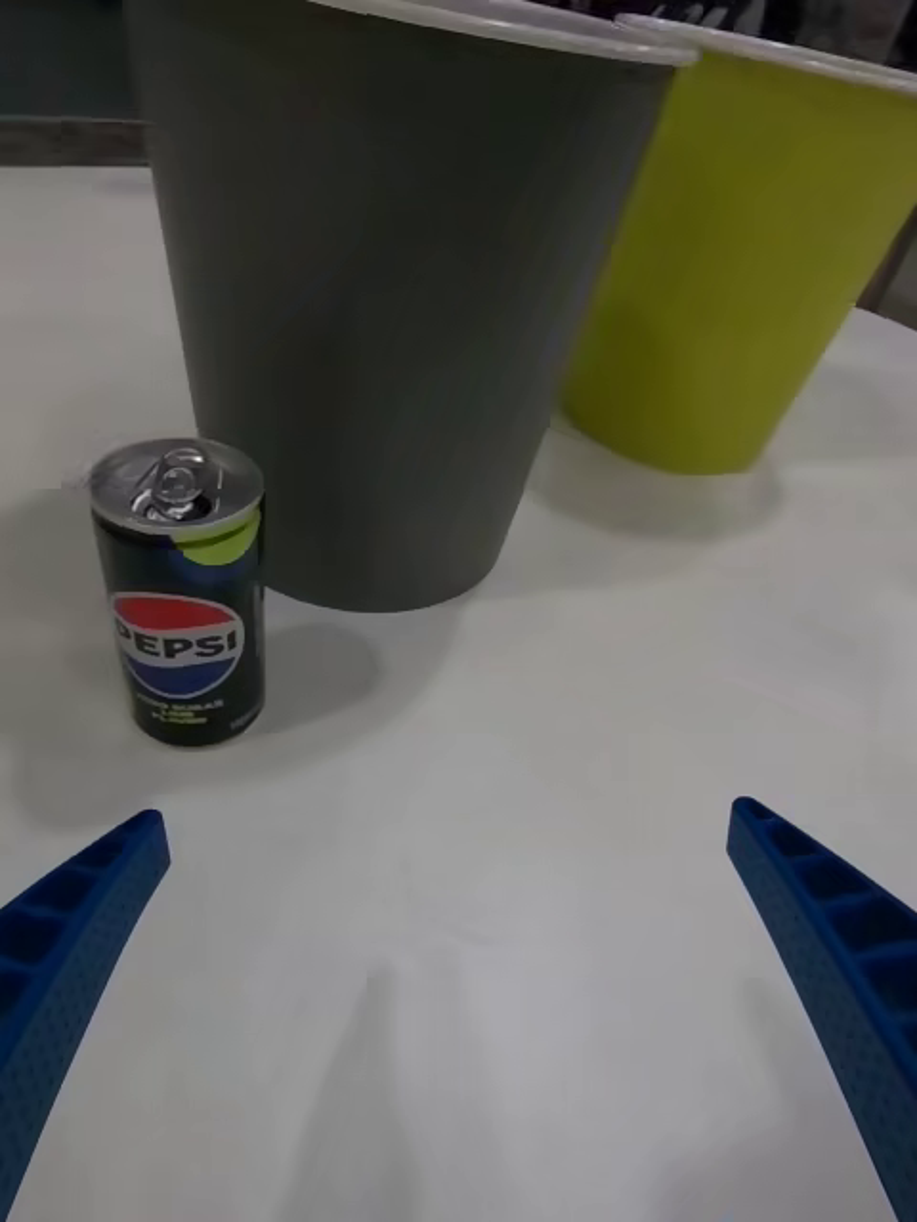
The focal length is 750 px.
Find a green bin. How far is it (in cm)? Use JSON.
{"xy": [738, 268], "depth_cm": 40.8}
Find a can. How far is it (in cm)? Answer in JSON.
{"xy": [182, 592], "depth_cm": 23.0}
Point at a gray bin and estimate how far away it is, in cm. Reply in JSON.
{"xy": [400, 287], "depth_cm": 24.4}
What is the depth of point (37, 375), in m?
0.464
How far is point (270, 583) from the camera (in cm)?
35.1
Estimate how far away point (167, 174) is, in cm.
25.3
